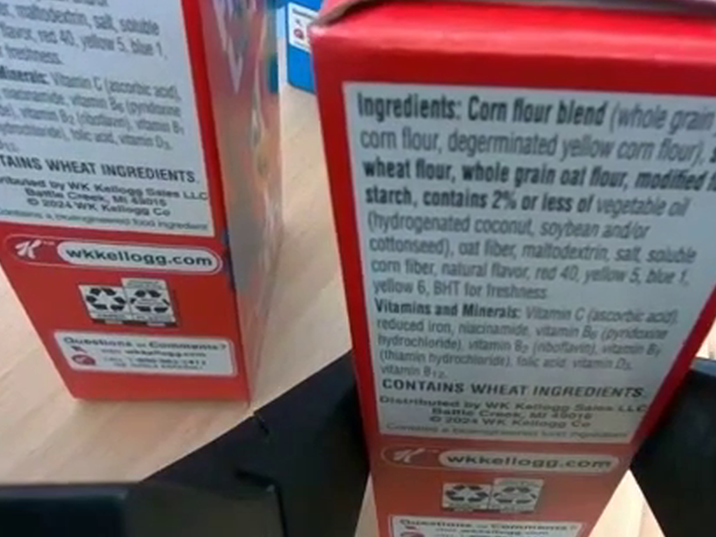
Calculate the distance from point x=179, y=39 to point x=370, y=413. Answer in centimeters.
5.7 centimeters
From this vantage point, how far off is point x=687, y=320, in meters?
0.061 meters
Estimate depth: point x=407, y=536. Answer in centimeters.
11.0 centimeters
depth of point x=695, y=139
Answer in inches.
1.8 inches
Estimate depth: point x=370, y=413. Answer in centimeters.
8.1 centimeters
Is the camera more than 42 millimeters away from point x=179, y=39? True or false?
true
